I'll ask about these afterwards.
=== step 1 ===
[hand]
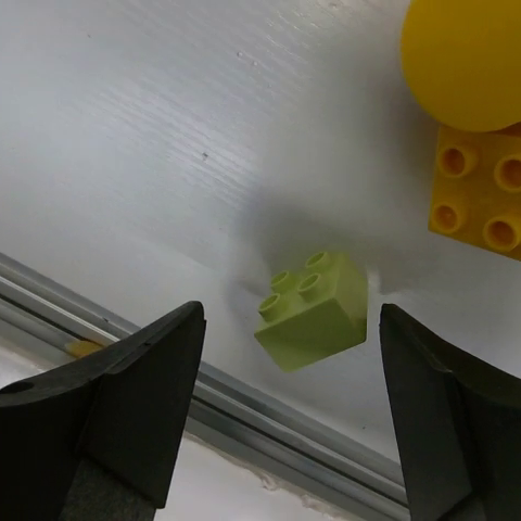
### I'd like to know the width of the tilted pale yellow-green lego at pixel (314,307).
I'd put it at 4.3 cm.

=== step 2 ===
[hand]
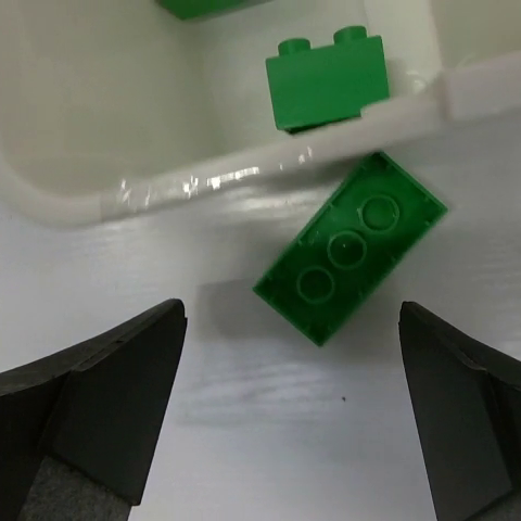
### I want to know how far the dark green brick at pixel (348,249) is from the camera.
It's roughly 14.0 cm from the lens.

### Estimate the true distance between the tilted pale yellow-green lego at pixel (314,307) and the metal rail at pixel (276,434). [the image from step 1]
Around 10.5 cm, point to point.

